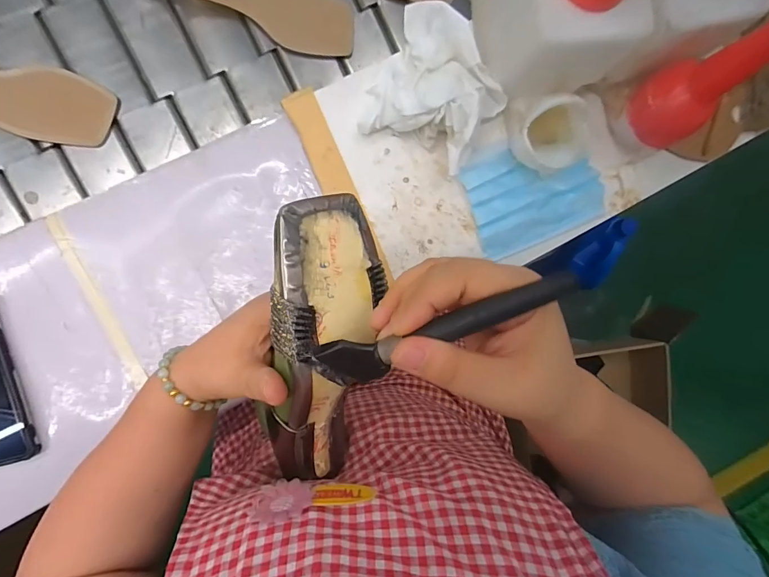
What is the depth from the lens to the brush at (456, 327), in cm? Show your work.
Edges: (314, 368), (578, 287)
Physical size parallel to the image plane ≈ 13.9 cm
Size in pixels = √((578 − 314)² + (368 − 287)²) = 276 px
Focal length ≈ 380 px
Distance = focal length × physical size ÷ size in pixels = 380 × 13.9 ÷ 276 = 19.1 cm
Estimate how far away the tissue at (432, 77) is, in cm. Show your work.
Edges: (434, 1), (371, 133)
Physical size parallel to the image plane ≈ 14.4 cm
Size in pixels = √((434 − 371)² + (133 − 1)²) = 146 px
Distance = focal length × physical size ÷ size in pixels = 380 × 14.4 ÷ 146 = 37.5 cm
